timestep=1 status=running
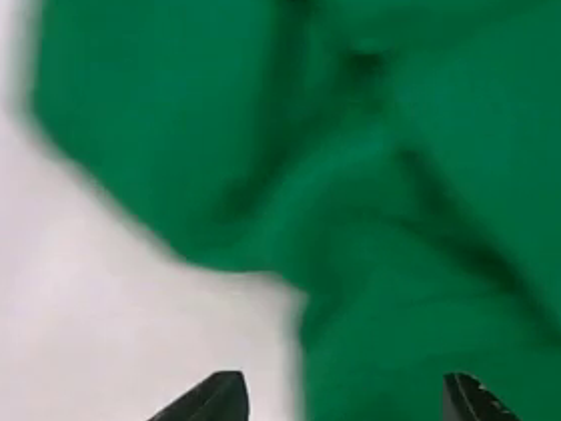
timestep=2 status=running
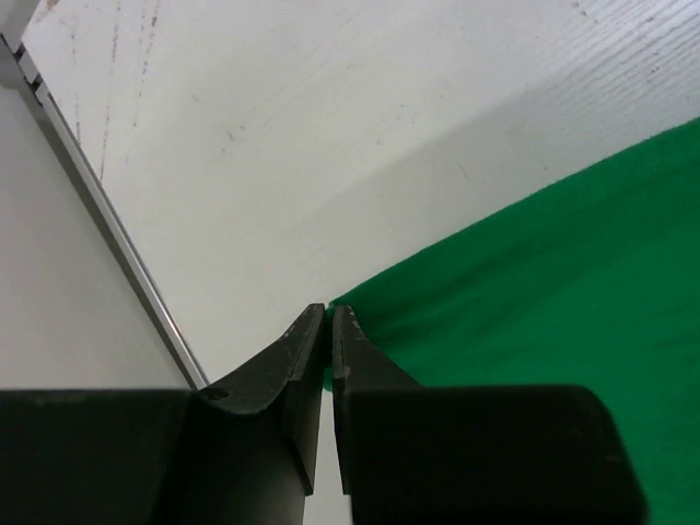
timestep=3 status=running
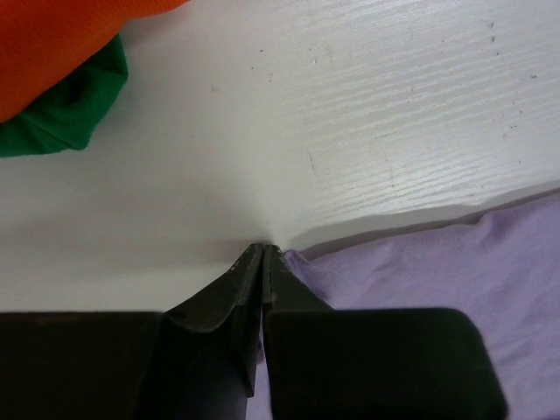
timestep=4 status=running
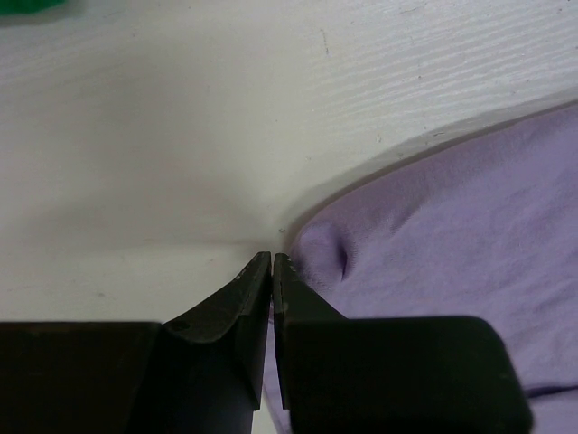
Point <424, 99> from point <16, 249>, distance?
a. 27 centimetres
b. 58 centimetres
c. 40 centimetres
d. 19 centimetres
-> d
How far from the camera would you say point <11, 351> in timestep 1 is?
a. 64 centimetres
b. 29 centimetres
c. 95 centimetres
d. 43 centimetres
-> b
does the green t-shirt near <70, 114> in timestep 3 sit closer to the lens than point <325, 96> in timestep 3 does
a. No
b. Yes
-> b
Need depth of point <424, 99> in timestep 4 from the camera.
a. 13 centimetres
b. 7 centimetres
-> a
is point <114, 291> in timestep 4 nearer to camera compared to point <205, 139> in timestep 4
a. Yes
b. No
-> b
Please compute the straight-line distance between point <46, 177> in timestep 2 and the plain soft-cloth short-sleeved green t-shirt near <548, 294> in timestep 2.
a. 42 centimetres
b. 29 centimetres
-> a
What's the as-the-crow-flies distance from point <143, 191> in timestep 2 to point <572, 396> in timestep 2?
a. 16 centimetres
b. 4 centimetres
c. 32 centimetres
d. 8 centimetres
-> c
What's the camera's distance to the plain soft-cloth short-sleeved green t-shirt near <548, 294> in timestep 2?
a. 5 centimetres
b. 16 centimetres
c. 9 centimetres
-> b
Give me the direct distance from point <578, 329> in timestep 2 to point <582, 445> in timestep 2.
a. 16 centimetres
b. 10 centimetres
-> a
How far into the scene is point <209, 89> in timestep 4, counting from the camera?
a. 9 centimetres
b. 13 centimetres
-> b
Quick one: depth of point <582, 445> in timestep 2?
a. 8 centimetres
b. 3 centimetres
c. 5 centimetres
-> b
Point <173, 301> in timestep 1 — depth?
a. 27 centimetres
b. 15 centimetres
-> a
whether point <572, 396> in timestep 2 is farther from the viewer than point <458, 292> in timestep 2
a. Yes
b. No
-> b
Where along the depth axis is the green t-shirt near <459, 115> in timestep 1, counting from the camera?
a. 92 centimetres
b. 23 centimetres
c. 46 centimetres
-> b
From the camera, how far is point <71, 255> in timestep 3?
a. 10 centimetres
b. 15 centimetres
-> b
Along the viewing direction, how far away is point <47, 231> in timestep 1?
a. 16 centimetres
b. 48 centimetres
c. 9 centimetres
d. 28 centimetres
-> d
